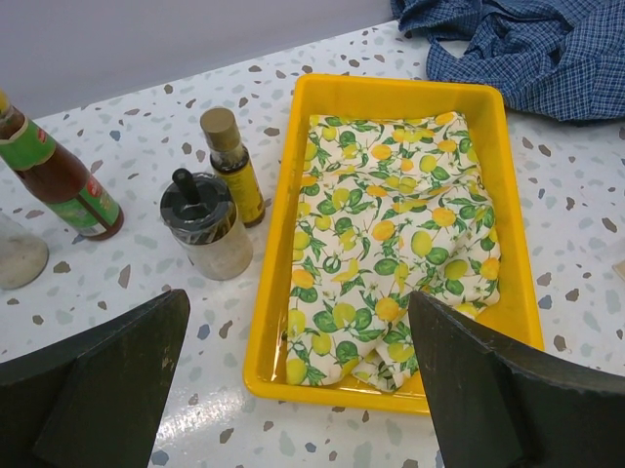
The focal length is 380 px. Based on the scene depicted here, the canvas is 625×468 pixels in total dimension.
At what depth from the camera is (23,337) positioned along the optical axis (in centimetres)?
38.2

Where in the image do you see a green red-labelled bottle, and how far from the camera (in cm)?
(59, 175), 34.2 cm

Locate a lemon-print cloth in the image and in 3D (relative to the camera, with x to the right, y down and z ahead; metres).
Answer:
[391, 235], at (0.070, -0.002, 0.368)

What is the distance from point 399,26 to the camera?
22.30 inches

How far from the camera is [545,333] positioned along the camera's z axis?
380mm

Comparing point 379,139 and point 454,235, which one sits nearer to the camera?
point 454,235

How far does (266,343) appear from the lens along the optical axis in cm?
33.2

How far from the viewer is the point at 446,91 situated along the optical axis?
45.9cm

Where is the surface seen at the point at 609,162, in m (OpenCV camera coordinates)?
(0.370, -0.095, 0.478)

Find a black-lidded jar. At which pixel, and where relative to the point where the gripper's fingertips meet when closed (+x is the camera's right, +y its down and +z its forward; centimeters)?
(206,224), offset (-8.5, -3.5, 16.9)

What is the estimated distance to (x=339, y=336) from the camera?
340mm

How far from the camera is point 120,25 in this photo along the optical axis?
49.9cm

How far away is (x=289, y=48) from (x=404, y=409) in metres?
0.555

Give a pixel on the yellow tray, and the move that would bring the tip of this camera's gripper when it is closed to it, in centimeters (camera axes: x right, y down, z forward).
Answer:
[391,93], offset (9.8, -20.3, 32.1)

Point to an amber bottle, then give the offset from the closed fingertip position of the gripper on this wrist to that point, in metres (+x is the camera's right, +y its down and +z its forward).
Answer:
(232, 166), offset (-0.070, -0.089, 0.197)

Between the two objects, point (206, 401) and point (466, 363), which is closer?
point (466, 363)

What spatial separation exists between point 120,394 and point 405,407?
25.0cm

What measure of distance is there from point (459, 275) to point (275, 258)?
187 mm

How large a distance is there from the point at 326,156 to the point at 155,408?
38.6 centimetres

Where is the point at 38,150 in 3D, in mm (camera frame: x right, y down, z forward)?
(-237, -73, 319)

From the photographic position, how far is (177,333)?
0.135 m

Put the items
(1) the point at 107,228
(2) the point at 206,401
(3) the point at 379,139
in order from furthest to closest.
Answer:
(3) the point at 379,139 > (1) the point at 107,228 > (2) the point at 206,401
